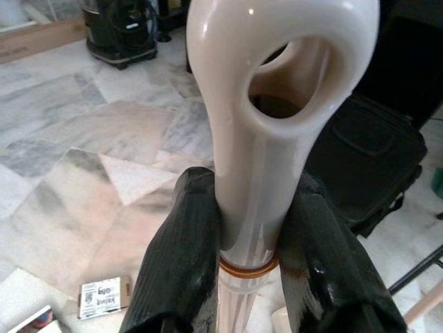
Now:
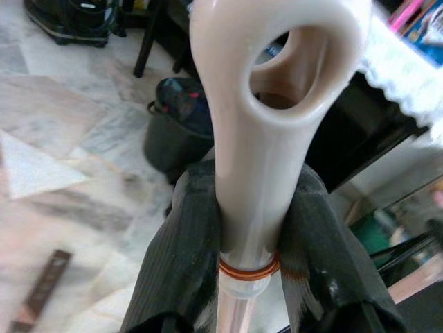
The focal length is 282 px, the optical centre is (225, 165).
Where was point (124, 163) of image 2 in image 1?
[201, 153]
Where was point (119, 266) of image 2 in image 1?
hidden
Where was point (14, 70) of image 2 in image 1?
[96, 104]
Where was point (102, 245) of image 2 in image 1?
hidden
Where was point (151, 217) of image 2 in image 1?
hidden
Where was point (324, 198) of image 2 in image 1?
on the gripper
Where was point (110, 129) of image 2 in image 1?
[181, 127]
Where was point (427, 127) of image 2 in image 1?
out of view
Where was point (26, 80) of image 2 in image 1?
[106, 109]
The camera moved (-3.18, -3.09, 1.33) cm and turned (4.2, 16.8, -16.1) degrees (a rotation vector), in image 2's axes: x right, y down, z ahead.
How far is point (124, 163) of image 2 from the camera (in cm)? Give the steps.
In image 1: (201, 153)
Lens distortion: small
Corrected for the turn = (201, 153) rotated by (-4.2, -16.8, 16.1) degrees = (116, 155)
Disparity in x = 116 - 124 = -8 px, too small to triangulate
Depth ≈ 102.7 cm
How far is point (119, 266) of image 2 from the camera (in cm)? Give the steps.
In image 1: hidden, so can't triangulate
Depth ≈ 81.8 cm
